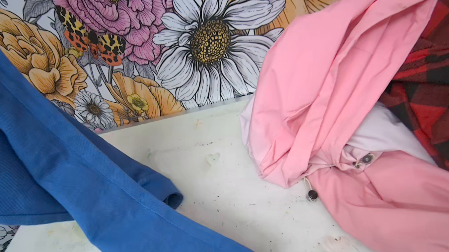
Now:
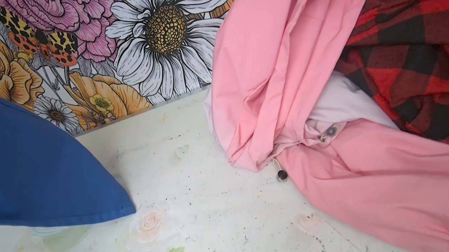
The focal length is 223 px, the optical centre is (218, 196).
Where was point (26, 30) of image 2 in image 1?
[80, 30]
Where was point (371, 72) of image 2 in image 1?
[414, 107]
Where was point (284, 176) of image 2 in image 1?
[315, 196]
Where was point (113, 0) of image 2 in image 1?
[165, 11]
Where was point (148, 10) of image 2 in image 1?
[196, 22]
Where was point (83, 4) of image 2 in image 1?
[137, 12]
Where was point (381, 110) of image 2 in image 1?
[420, 145]
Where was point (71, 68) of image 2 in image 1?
[115, 68]
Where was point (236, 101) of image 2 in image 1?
[276, 119]
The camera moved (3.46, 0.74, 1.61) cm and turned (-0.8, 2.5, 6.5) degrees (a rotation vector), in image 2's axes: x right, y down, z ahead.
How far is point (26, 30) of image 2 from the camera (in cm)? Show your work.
Match in image 1: (80, 30)
Lens distortion: small, but non-square pixels can throw off triangulation
Depth by eye ≈ 49.7 cm
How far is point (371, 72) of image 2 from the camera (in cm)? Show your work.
Match in image 1: (414, 107)
Lens distortion: small, but non-square pixels can throw off triangulation
Depth by eye ≈ 28.6 cm
